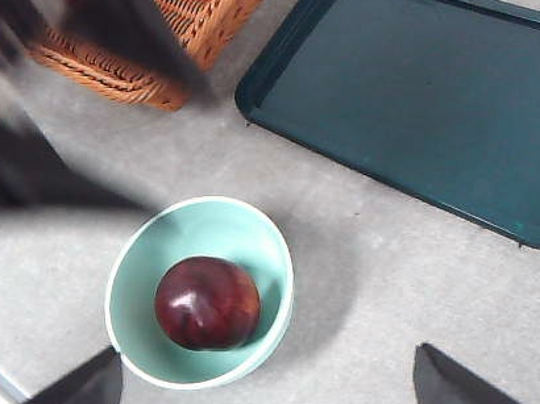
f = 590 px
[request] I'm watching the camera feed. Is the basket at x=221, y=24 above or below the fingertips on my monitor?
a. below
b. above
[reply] b. above
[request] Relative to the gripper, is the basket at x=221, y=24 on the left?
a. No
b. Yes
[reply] b. Yes
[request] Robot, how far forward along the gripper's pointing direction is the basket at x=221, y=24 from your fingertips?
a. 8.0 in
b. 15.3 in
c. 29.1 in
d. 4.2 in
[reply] b. 15.3 in
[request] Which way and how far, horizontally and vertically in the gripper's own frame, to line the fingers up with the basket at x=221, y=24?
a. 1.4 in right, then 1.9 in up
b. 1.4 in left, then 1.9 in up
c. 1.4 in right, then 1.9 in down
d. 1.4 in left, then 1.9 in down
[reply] b. 1.4 in left, then 1.9 in up
